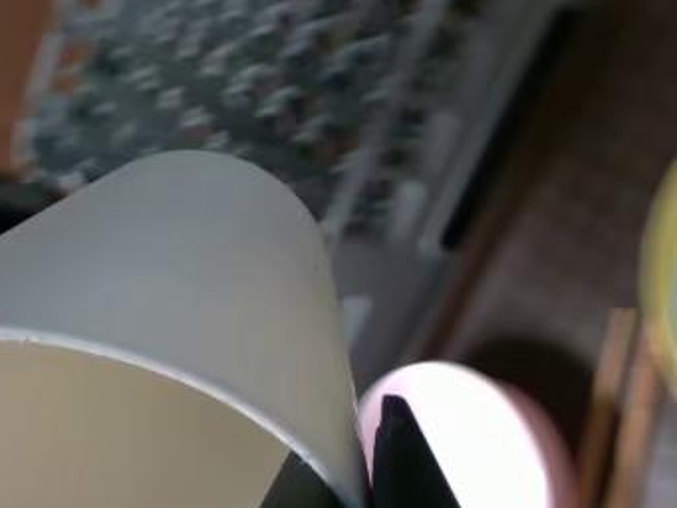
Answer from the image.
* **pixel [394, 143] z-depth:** 31 cm
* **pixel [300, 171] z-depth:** 48 cm
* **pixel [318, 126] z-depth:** 47 cm
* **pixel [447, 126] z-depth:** 32 cm
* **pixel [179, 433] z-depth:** 12 cm
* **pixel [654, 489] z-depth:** 29 cm
